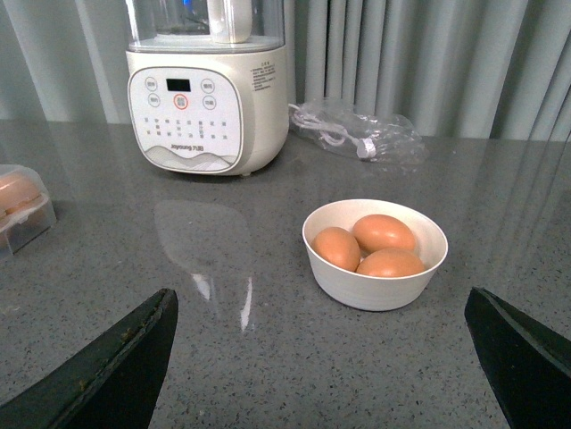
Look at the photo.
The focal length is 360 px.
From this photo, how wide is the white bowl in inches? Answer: 4
